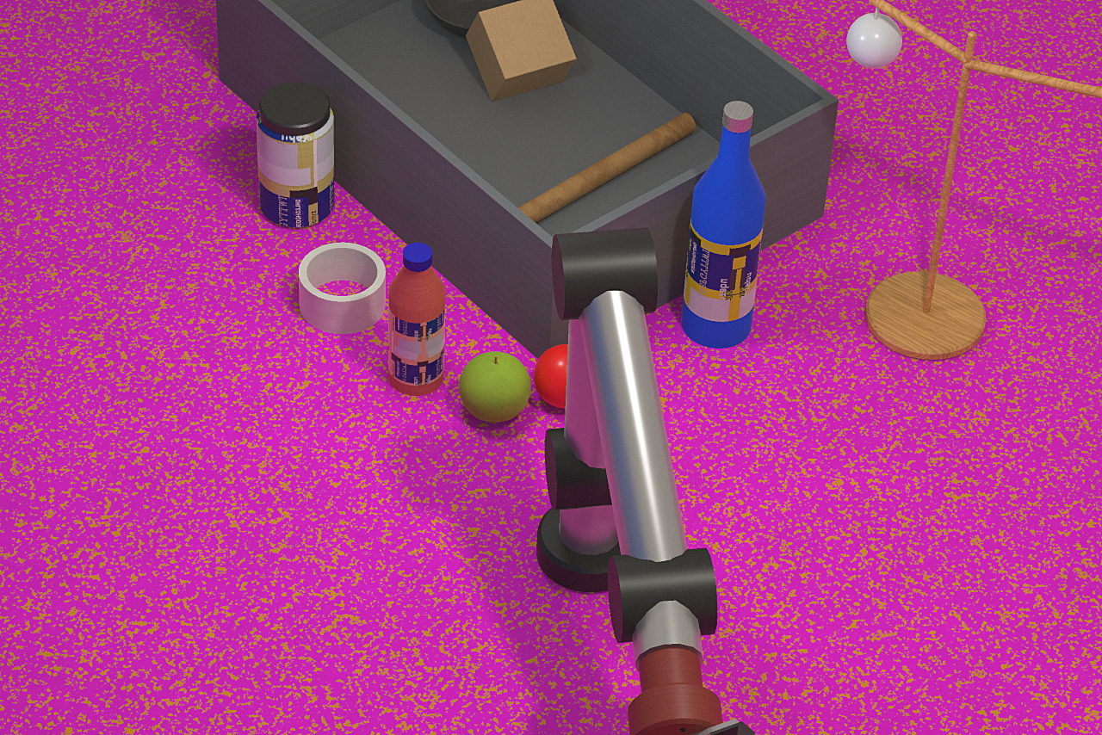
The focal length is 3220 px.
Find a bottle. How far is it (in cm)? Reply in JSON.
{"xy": [725, 239], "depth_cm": 334.4}
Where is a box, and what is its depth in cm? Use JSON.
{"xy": [520, 47], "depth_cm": 367.6}
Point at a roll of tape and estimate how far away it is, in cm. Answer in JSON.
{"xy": [342, 268], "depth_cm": 349.6}
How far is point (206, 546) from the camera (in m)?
3.224
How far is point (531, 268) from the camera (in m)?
3.357
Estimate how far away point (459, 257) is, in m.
3.471
